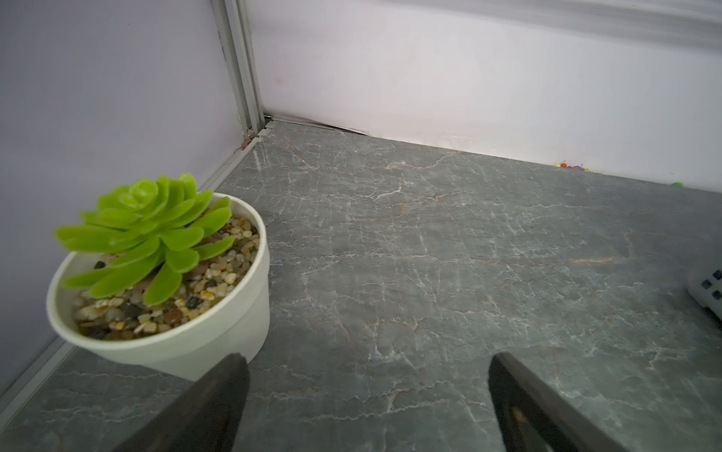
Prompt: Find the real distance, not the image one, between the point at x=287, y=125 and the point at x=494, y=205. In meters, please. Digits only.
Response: 0.337

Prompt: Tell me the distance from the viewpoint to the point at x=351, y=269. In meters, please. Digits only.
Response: 0.239

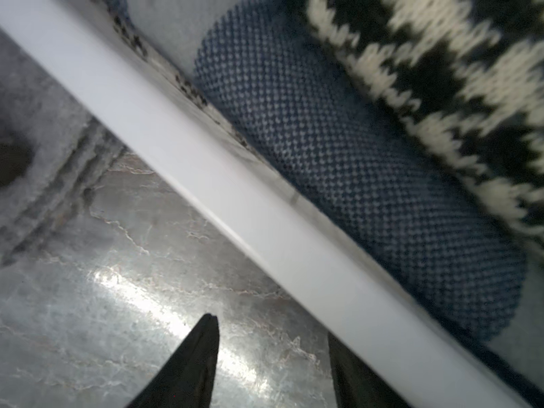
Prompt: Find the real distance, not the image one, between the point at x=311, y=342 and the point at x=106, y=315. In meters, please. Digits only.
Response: 0.131

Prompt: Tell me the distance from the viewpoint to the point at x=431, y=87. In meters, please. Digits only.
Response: 0.069

